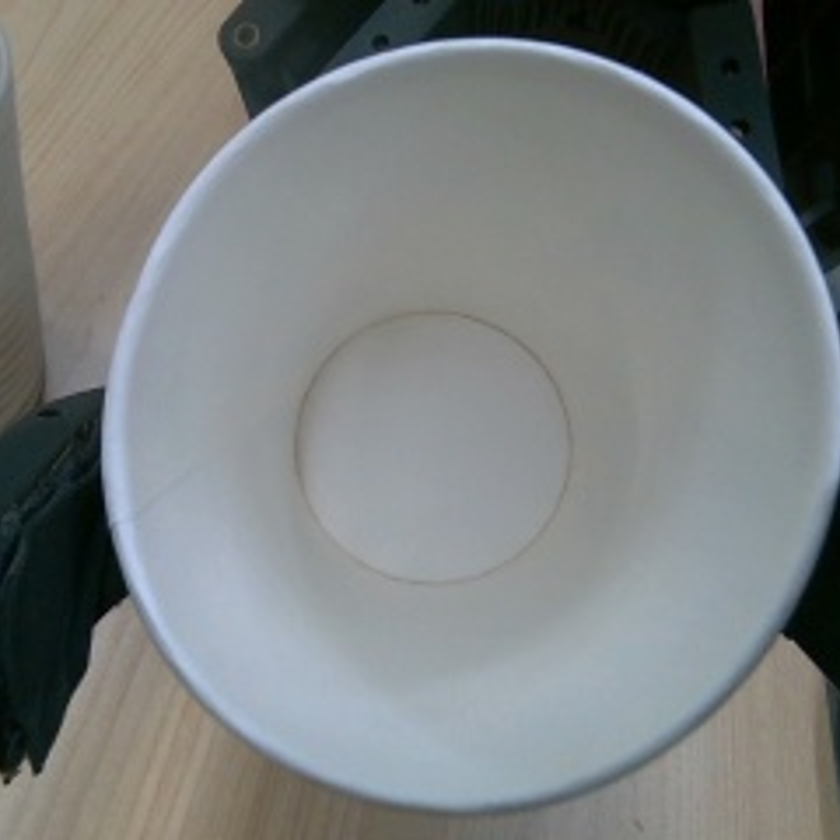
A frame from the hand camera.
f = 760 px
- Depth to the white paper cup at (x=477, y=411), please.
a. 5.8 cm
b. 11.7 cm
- b
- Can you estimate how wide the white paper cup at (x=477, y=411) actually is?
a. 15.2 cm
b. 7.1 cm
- b
